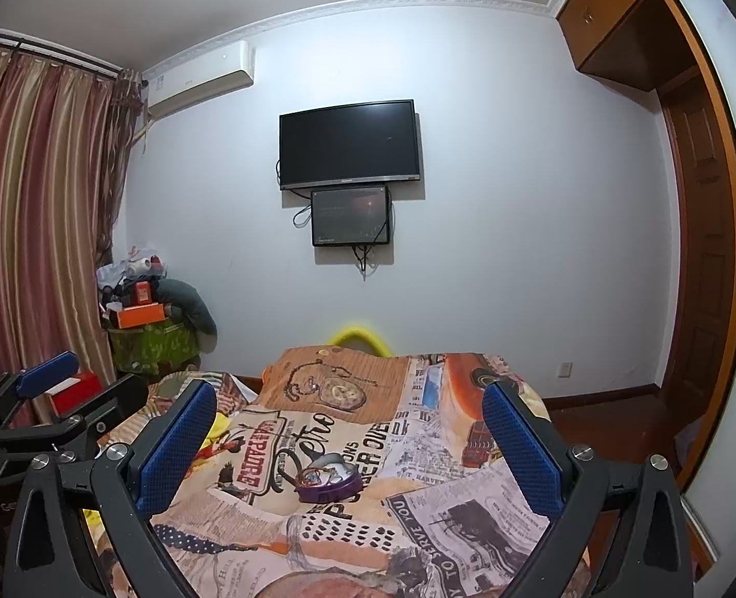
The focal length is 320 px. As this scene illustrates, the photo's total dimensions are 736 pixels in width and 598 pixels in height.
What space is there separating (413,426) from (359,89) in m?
1.65

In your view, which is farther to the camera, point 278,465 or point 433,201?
point 433,201

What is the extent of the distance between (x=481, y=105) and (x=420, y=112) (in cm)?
34.3

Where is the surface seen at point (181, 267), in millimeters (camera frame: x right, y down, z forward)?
(-1207, -204, 1809)

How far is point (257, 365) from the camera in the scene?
1840mm

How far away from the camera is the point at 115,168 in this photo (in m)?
1.59

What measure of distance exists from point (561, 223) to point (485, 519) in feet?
5.12

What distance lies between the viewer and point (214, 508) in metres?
0.36

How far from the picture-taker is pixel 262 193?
1.66 meters

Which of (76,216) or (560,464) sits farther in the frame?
(76,216)

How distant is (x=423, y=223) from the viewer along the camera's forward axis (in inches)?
61.57

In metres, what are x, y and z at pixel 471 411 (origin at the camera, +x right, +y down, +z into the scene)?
(0.274, 0.294, 0.771)

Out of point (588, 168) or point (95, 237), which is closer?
point (588, 168)

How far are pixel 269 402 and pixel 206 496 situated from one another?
38.1 centimetres

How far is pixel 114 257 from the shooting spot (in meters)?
1.74

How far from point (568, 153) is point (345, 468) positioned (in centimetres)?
181.4

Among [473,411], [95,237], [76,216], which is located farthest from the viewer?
[95,237]

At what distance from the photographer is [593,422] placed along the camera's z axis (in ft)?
4.66

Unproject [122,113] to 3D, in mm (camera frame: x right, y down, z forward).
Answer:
(-1765, -1369, 1495)

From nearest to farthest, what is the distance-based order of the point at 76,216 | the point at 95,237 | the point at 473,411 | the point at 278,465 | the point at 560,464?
the point at 560,464
the point at 278,465
the point at 473,411
the point at 76,216
the point at 95,237

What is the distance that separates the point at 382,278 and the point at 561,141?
1.29 meters

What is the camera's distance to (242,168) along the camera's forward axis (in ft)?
5.41

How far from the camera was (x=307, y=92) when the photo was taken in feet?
4.99
